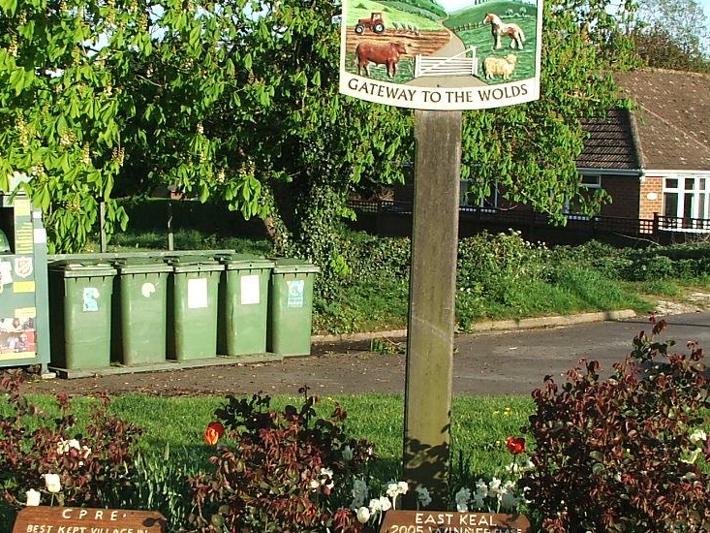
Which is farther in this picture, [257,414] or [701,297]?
[701,297]

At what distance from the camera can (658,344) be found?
16.5 ft

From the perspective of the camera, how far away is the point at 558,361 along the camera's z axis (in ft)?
46.7

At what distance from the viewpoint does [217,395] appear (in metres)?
11.2

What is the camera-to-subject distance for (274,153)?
16.4m

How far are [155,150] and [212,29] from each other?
1.83 metres

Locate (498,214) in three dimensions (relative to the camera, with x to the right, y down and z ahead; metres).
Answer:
(4.16, -1.51, 33.82)

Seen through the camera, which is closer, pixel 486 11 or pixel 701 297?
pixel 486 11

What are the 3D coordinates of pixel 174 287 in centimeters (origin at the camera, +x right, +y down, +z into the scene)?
(-207, 24, 1332)

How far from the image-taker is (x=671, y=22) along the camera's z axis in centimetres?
6884

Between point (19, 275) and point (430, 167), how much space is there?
26.0 feet

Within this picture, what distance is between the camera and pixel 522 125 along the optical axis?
1800cm

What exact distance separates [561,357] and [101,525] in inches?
421

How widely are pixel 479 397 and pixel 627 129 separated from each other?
25.1m

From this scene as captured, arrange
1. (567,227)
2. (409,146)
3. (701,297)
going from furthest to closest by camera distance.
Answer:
(567,227), (701,297), (409,146)

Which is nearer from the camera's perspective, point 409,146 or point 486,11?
point 486,11

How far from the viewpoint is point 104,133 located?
12.2 m

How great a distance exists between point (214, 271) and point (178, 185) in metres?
1.93

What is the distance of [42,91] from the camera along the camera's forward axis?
10770 millimetres

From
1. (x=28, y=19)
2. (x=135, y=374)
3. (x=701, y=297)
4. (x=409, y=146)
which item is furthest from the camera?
(x=701, y=297)

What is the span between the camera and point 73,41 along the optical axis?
35.9 feet

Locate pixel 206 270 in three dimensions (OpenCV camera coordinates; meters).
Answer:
(-1.72, 0.05, 13.49)

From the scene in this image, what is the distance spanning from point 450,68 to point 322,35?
34.1ft
